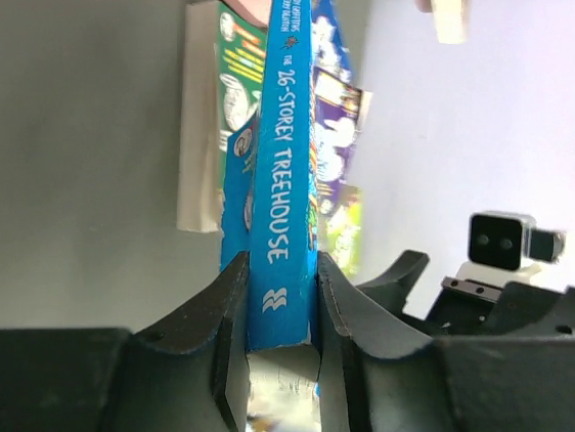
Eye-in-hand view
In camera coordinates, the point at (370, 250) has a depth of 32.9 in.
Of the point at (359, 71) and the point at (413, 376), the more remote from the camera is the point at (359, 71).
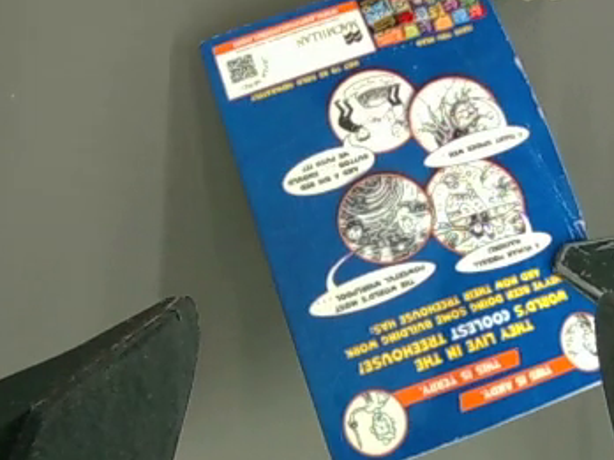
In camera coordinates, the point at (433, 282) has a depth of 10.5 in.
